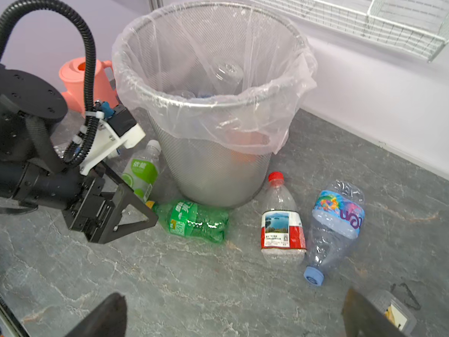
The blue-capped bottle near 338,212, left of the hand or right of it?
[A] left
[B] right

B

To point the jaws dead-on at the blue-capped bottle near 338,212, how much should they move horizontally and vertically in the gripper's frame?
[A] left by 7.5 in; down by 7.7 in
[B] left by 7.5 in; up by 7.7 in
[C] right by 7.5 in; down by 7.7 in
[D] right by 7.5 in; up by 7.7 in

C

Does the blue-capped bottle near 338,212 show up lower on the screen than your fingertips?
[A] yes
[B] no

B

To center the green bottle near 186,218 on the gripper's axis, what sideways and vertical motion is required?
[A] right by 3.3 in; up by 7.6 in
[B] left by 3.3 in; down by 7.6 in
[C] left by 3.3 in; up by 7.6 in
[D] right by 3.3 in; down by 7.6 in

B

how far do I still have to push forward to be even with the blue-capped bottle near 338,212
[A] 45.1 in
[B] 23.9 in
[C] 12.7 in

C

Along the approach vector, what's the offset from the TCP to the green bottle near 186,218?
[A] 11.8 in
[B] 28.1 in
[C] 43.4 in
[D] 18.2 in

A

